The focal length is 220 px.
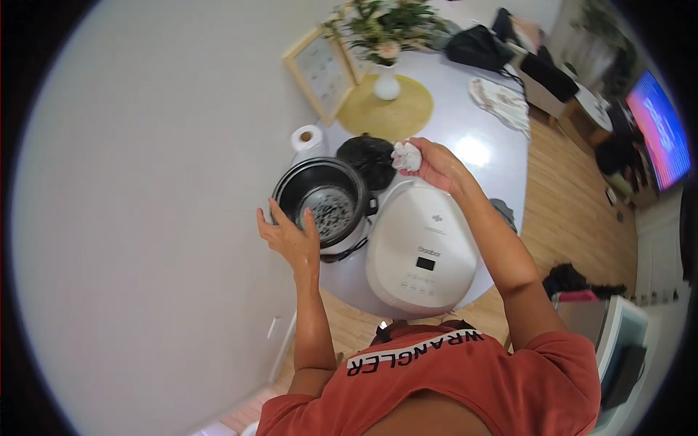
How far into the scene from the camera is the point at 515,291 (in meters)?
0.264

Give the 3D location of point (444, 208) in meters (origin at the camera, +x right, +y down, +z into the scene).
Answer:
(0.176, -0.044, 0.417)

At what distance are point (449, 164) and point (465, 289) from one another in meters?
0.233

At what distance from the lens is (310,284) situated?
0.350 meters

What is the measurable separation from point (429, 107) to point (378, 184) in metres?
0.400

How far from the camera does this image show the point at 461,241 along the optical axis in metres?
0.396

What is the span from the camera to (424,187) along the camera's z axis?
0.437 m

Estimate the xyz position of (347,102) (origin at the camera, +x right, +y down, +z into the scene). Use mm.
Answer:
(-28, -496, 765)

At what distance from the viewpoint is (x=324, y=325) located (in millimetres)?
376

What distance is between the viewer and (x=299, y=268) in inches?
13.80

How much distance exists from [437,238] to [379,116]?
0.535m

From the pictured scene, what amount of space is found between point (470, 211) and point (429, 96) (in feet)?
2.040

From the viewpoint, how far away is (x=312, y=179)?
59.2 centimetres

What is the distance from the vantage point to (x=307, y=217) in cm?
38.8

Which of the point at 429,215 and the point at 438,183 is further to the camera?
the point at 429,215

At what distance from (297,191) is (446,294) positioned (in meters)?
0.453

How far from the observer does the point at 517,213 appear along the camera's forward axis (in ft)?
1.799

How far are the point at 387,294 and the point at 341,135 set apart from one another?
544mm

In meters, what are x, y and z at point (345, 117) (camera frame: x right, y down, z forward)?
(-0.036, -0.411, 0.742)
